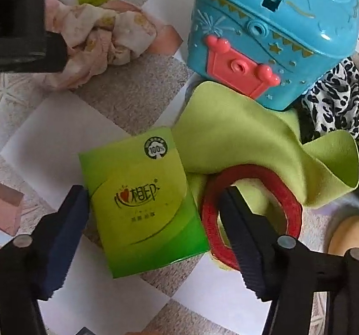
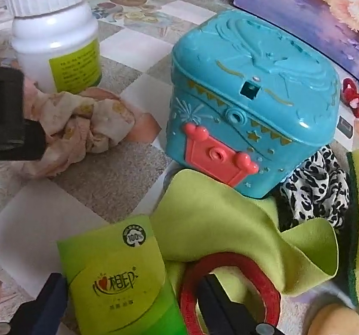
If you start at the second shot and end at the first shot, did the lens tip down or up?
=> down
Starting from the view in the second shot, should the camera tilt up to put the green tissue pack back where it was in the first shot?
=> no
